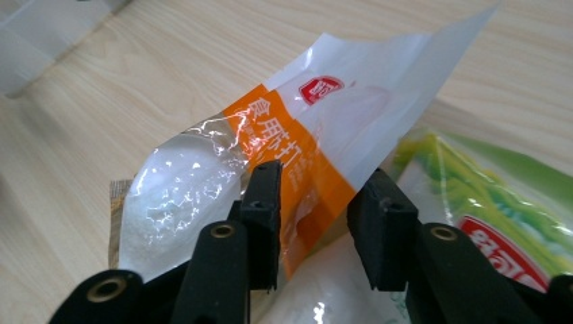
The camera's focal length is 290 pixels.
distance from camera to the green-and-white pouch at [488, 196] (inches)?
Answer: 4.6 inches or so.
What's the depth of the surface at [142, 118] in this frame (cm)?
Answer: Somewhere near 23.7 centimeters.
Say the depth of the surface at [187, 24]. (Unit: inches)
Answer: The depth is 10.8 inches.
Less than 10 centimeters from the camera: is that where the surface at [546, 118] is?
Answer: No.
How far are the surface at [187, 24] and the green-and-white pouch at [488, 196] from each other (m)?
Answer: ~0.276 meters
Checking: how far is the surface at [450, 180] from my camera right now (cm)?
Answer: Maybe 12.2 centimeters.
